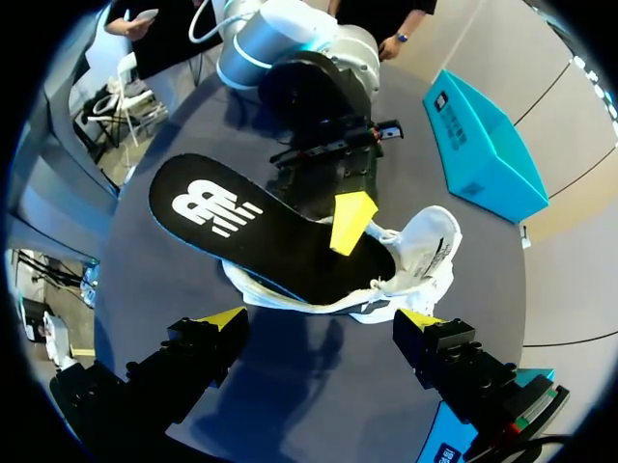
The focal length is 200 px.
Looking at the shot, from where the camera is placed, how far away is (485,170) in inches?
10.36

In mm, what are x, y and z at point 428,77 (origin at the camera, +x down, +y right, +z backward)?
(-689, 456, -584)

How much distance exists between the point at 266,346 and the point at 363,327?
130 millimetres

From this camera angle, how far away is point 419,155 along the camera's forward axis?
0.373 metres

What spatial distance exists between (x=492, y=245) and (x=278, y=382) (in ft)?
1.610

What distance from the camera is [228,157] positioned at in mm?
297

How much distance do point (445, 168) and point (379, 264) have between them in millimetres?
334

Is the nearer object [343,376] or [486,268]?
[343,376]

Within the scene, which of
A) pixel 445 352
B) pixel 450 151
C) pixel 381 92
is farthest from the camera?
pixel 381 92

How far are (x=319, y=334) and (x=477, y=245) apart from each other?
1.154ft

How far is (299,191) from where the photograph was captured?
0.296m

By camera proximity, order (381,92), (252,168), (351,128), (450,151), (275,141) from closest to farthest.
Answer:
(351,128)
(252,168)
(275,141)
(450,151)
(381,92)

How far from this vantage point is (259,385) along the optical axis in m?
0.204

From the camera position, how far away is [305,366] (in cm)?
22.3

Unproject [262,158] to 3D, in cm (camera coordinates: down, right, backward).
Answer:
(-12.9, -9.9, -30.6)

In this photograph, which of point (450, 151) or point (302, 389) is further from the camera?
point (450, 151)

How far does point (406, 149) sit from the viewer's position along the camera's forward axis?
370 millimetres

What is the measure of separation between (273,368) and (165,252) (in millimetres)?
224

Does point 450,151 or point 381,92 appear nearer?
point 450,151

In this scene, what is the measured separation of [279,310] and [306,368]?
0.087 meters

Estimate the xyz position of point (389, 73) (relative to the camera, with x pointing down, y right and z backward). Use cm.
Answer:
(-56.5, 23.1, -50.5)

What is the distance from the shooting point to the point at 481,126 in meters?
0.251

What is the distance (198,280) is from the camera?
23.3 cm
